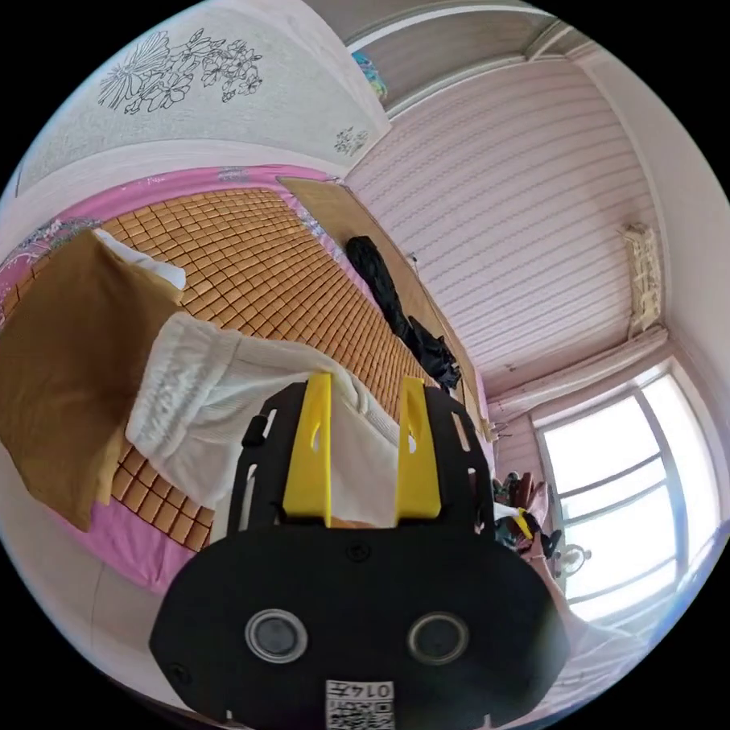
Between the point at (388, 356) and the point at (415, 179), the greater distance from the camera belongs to the point at (415, 179).
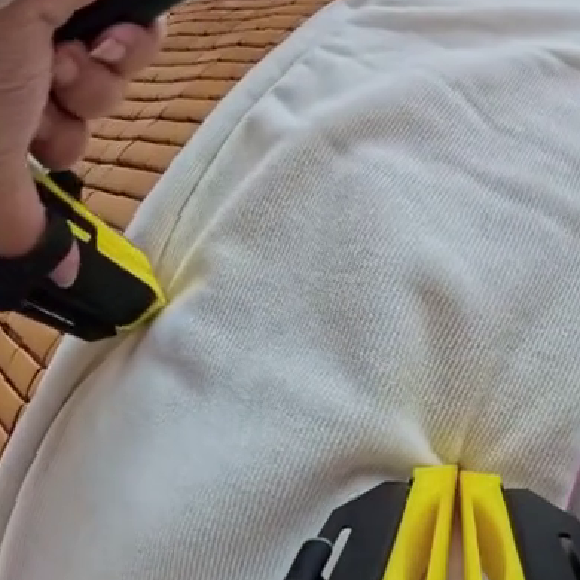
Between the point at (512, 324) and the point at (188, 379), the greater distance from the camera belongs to the point at (188, 379).
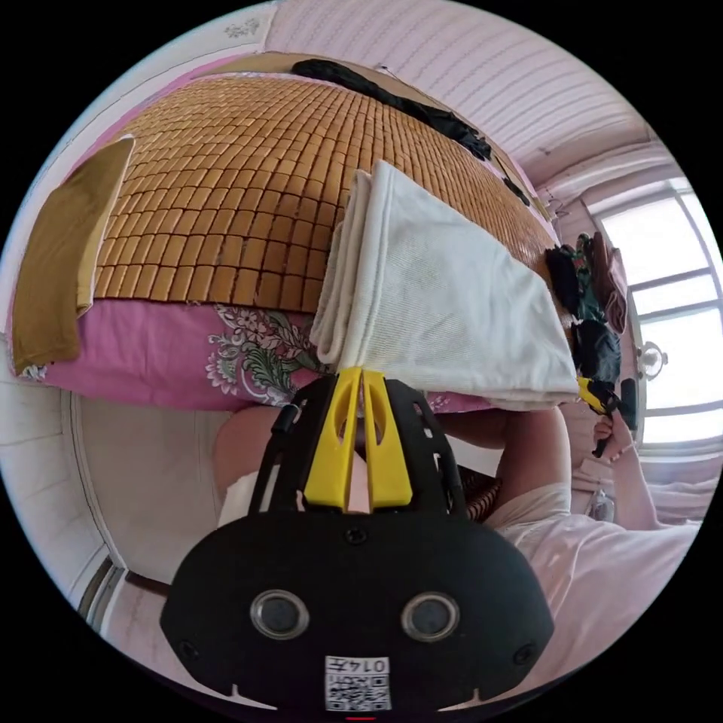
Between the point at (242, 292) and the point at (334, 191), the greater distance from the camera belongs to the point at (334, 191).
